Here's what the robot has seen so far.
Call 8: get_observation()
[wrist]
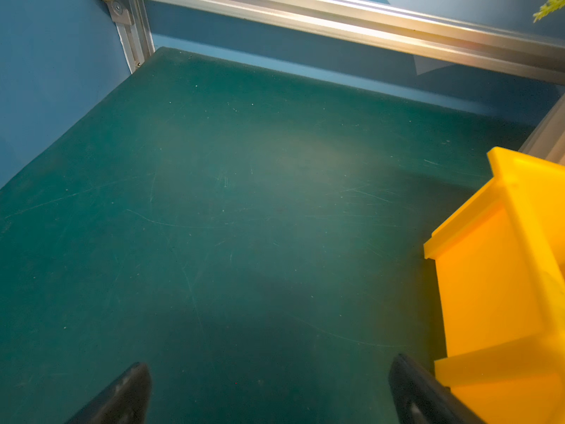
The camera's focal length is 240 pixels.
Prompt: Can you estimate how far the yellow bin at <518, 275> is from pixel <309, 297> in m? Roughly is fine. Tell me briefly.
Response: Somewhere around 0.11 metres.

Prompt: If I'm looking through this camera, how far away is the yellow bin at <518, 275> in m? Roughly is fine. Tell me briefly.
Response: About 0.12 metres from the camera.

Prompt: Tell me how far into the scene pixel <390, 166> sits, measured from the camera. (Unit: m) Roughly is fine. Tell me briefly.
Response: That's 0.27 metres.

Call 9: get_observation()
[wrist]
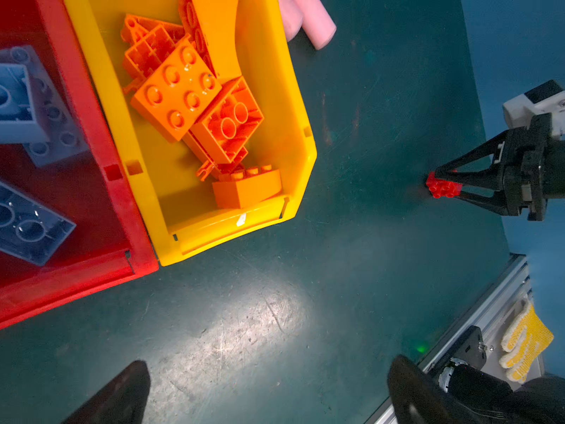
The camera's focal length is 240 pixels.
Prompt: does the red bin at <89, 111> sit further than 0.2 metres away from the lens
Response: No

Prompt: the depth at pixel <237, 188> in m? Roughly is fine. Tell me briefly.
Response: That's 0.17 metres.

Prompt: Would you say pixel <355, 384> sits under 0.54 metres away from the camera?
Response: Yes

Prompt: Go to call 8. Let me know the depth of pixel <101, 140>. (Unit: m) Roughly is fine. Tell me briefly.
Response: The depth is 0.23 metres.

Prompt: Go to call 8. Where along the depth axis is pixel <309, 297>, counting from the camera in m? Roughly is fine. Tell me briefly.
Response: Somewhere near 0.17 metres.

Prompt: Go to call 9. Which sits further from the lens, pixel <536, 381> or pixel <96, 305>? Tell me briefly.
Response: I'd go with pixel <536, 381>.

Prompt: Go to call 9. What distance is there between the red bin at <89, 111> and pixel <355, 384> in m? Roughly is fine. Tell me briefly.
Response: Roughly 0.35 metres in a straight line.

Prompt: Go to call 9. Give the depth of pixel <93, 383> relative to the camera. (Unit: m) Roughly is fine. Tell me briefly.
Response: Roughly 0.16 metres.

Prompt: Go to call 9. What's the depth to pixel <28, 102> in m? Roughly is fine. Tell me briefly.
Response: 0.13 metres, roughly.

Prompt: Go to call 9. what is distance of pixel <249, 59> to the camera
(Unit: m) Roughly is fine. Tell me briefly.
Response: It's about 0.18 metres away.

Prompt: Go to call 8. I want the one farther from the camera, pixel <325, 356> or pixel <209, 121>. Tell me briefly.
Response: I think pixel <209, 121>.

